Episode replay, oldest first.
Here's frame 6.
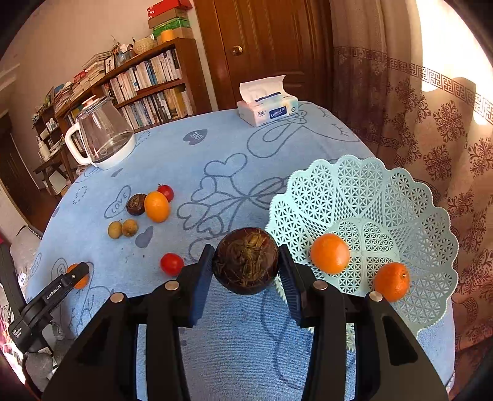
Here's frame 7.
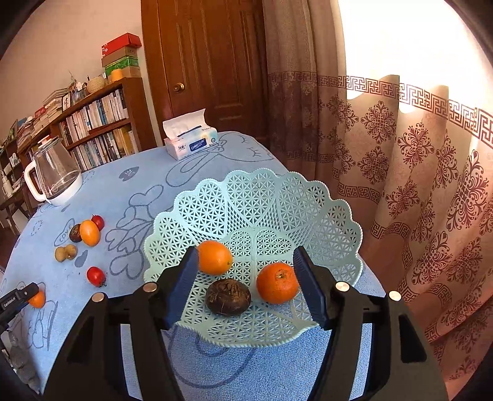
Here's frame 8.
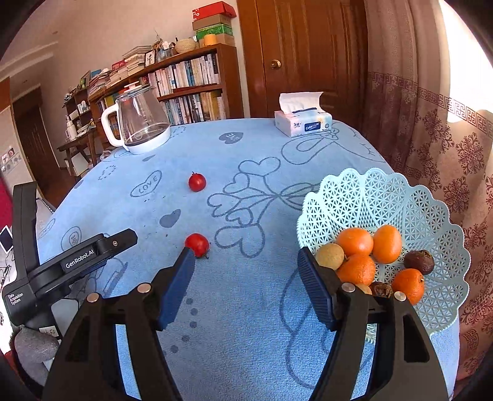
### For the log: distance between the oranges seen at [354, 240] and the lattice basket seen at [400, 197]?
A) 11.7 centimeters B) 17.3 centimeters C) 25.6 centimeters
A) 11.7 centimeters

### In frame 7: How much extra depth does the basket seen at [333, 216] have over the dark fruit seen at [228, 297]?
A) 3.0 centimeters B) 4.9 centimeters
B) 4.9 centimeters

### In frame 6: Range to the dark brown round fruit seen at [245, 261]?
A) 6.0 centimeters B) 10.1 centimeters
B) 10.1 centimeters

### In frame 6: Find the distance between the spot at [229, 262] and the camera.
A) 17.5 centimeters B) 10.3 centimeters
B) 10.3 centimeters

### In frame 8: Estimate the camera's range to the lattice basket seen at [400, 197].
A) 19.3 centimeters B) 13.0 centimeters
A) 19.3 centimeters

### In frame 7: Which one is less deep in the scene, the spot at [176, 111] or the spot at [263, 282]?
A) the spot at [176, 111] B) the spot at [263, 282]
B) the spot at [263, 282]

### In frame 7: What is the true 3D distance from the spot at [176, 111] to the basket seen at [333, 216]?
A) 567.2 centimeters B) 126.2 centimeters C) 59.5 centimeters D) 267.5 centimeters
B) 126.2 centimeters

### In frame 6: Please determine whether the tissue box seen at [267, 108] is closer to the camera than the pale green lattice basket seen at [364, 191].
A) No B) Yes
A) No

